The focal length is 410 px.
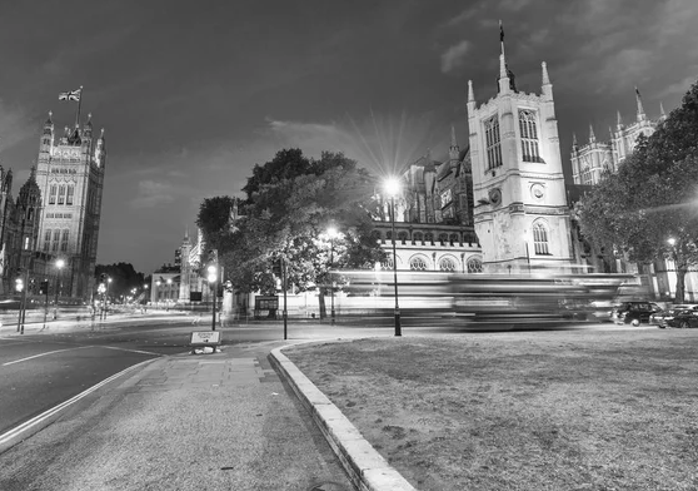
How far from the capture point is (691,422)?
4.70 metres

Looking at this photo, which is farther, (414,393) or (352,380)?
(352,380)

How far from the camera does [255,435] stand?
5.06 metres

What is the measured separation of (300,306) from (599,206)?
3644 cm

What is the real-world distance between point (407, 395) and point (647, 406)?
321 cm

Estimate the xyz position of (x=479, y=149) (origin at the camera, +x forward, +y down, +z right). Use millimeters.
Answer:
(76449, -17632, 24042)

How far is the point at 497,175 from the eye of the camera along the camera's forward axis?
71.9 m

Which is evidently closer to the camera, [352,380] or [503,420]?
[503,420]

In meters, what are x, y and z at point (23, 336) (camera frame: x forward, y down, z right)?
(22.84, 5.04, -18.13)

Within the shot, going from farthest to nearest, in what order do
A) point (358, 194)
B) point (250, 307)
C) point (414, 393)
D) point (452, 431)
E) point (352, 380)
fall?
1. point (250, 307)
2. point (358, 194)
3. point (352, 380)
4. point (414, 393)
5. point (452, 431)

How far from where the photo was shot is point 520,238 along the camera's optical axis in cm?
6546

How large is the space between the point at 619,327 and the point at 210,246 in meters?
37.2

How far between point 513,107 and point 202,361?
72879mm

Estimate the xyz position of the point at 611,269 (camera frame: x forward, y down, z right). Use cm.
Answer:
(7487, 436, 4696)

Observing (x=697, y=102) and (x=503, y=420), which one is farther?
(x=697, y=102)

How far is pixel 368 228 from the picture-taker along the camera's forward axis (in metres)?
38.0

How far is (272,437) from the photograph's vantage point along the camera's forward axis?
4.98 m

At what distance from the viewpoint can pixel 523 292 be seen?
2380cm

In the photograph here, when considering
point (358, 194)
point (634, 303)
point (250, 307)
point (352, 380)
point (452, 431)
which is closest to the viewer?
point (452, 431)

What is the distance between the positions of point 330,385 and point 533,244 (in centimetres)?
6598

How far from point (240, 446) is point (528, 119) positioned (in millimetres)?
79274

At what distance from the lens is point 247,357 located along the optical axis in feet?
43.4

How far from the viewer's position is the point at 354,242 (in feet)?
120
